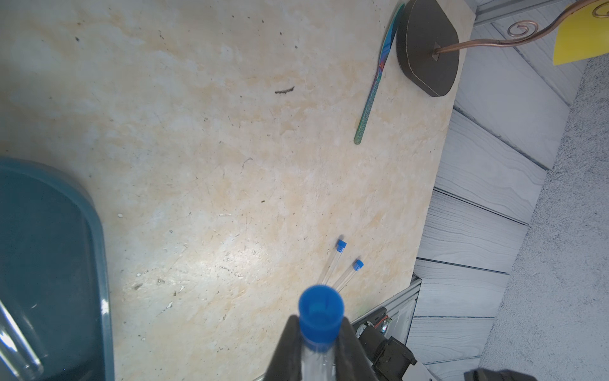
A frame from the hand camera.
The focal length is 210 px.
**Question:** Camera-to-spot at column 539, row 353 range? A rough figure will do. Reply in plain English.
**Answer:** Roughly 530 mm from the viewpoint.

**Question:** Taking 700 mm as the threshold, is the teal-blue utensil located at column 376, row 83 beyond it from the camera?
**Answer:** No

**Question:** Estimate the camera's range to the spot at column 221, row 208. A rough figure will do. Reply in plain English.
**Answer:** Maybe 262 mm.

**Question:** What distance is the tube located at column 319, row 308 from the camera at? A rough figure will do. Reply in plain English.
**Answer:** Estimated at 75 mm.

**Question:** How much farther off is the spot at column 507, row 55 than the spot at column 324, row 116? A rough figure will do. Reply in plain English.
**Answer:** The gap is 202 mm.

